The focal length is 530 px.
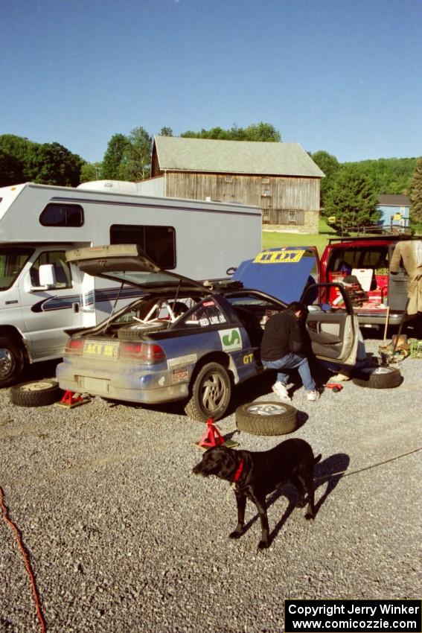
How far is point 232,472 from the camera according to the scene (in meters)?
3.36

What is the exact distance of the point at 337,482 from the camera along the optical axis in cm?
454

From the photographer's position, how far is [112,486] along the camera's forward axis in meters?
4.53

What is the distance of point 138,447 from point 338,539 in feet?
8.01

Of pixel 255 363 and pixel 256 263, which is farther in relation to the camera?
pixel 256 263

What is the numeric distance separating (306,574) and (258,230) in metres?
10.9

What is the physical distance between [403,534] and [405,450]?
1645 millimetres

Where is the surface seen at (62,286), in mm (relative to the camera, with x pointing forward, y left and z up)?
(8820, 2468, 500)

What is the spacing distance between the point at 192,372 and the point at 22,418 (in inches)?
87.4

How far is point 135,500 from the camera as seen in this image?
427 cm

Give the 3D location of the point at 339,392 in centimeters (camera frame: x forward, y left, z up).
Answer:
(744, -180, -106)

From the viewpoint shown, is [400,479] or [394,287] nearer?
[400,479]

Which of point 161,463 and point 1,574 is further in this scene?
point 161,463

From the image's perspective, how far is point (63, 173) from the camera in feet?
260

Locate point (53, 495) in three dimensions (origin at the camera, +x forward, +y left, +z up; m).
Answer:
(4.39, 1.29, -1.48)

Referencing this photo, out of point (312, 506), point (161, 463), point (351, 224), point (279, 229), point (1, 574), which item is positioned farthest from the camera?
point (351, 224)

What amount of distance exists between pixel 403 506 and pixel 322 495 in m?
0.61

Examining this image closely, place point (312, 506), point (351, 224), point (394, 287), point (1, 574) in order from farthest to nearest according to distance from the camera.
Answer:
point (351, 224)
point (394, 287)
point (312, 506)
point (1, 574)

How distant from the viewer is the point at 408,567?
10.9ft

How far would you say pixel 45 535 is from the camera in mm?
3764

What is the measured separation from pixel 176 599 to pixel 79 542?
943 millimetres

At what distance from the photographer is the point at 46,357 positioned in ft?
27.6

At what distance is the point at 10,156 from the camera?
74.4 metres
